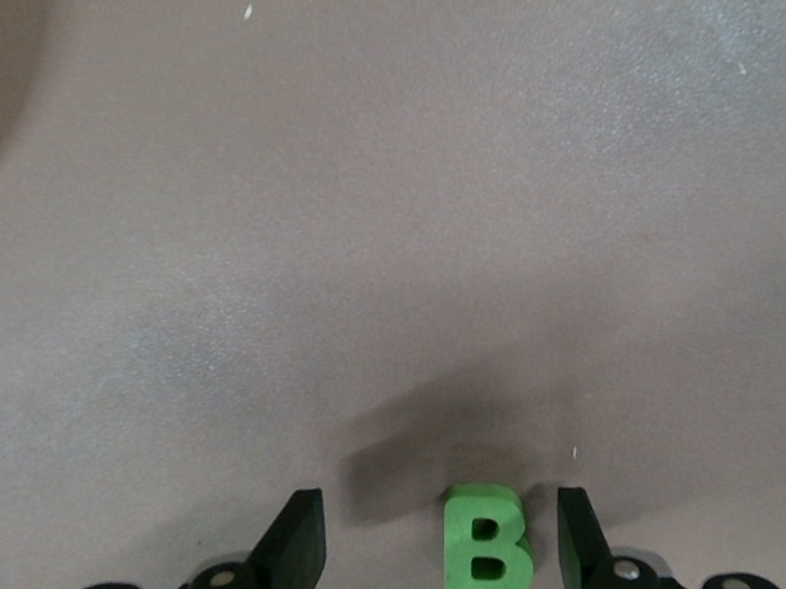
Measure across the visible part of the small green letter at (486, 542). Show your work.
Actual size ~ 2.3 cm
Endpoints: (444, 542), (526, 542)
Size in pixels = 526 - 444 = 82 px
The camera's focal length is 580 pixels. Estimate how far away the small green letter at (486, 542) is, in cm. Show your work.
Depth = focal length * actual size / size in pixels = 580 * 2.3 / 82 = 16.3 cm
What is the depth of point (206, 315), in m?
0.160
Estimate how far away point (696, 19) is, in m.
0.144
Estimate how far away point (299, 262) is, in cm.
15.7
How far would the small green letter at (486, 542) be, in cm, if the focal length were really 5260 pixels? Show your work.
Depth = focal length * actual size / size in pixels = 5260 * 2.3 / 82 = 147.5 cm
